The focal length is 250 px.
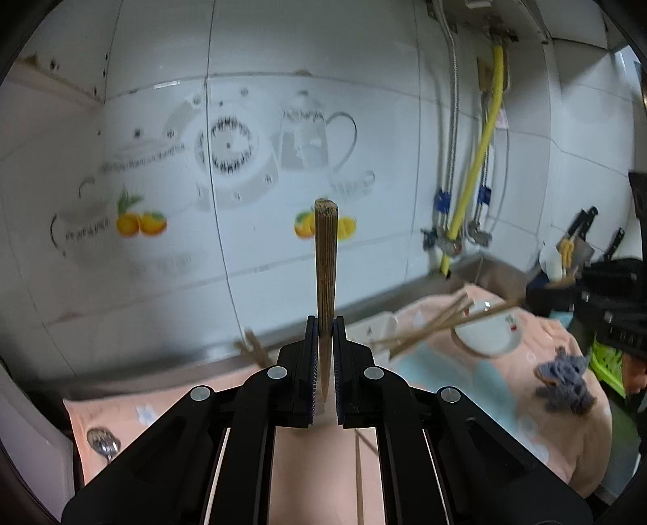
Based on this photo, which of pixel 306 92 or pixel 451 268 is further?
pixel 451 268

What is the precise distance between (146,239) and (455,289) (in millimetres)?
639

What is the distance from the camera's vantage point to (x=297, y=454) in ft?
0.919

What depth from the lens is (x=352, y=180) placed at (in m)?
0.338

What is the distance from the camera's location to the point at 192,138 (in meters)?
0.218

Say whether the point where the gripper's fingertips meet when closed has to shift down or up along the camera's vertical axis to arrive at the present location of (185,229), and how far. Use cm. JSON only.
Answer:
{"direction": "up", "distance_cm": 7.1}

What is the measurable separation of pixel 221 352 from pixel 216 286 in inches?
4.01

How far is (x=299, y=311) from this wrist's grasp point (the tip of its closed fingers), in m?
0.264

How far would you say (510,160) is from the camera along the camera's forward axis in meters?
0.459

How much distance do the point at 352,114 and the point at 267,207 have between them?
171 millimetres

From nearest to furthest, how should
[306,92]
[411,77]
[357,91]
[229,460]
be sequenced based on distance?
[229,460] < [306,92] < [357,91] < [411,77]

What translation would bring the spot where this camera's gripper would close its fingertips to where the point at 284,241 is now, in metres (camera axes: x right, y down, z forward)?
(-0.055, -0.061, 0.196)

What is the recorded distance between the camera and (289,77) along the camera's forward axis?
0.236m

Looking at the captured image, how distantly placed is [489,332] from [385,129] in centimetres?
48.9

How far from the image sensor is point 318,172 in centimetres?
30.9

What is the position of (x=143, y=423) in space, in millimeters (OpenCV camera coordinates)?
(-296, 263, 256)

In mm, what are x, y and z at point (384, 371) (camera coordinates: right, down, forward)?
(20, 38, 77)

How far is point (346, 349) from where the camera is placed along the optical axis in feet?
0.301

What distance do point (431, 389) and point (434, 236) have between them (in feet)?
0.962

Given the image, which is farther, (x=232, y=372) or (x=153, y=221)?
(x=232, y=372)

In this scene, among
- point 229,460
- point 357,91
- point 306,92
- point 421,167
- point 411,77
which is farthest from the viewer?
point 421,167

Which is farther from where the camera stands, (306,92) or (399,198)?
(399,198)

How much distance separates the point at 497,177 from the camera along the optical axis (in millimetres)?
511

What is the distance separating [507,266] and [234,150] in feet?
2.219

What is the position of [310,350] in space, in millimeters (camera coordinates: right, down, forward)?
(-6, 35, 93)

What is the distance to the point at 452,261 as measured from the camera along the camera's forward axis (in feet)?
1.845

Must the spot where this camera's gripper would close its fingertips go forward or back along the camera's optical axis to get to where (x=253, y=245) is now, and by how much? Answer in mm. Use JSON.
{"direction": "forward", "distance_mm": 177}
